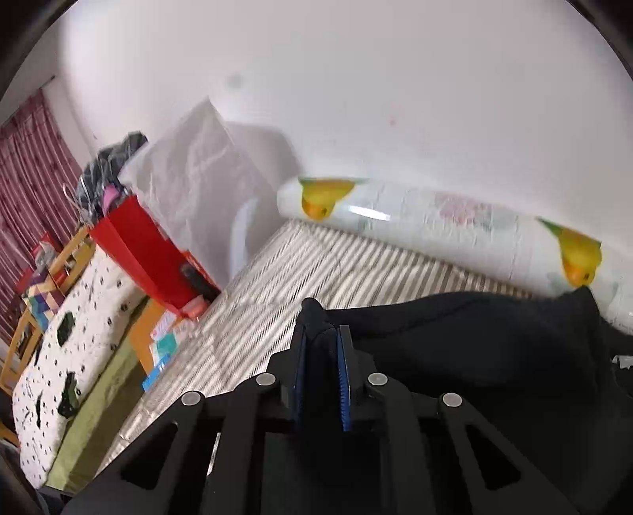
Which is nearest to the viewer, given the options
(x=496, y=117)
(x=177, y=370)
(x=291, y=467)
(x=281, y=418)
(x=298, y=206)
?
(x=281, y=418)

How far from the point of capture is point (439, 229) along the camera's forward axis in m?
0.175

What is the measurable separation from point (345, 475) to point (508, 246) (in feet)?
0.605

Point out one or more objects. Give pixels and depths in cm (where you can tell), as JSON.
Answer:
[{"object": "rolled printed bolster", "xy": [435, 226], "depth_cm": 17.6}, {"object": "spotted quilt", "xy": [79, 337]}]

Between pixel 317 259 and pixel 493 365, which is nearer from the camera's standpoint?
pixel 493 365

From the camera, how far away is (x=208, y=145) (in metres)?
0.219

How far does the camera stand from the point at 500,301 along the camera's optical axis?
13.1 centimetres

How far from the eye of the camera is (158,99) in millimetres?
311

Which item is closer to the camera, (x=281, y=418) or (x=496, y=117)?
(x=281, y=418)

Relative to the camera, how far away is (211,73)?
22.2 cm

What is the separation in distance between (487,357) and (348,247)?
0.153 m

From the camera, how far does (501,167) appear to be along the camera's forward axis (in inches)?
5.81

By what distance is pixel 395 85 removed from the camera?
0.151m

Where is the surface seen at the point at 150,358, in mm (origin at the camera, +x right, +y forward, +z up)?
(-379, 417, -194)

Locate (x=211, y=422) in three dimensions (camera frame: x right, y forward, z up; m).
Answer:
(-0.036, 0.062, -0.049)

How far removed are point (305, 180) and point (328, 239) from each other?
7.1cm

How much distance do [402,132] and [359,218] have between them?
0.283 feet

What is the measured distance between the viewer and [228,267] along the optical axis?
1.055 ft
